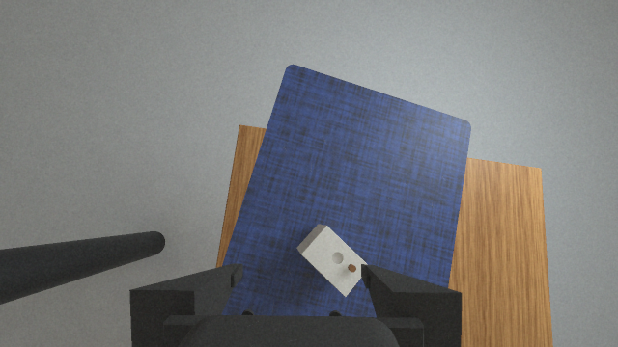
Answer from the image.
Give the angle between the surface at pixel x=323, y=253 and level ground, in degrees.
0
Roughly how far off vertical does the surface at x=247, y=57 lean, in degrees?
90
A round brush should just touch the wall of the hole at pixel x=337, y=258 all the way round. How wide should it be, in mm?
14
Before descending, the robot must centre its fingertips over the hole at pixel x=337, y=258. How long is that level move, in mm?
60
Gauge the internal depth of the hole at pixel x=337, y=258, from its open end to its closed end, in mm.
4
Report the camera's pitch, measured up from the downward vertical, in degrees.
12
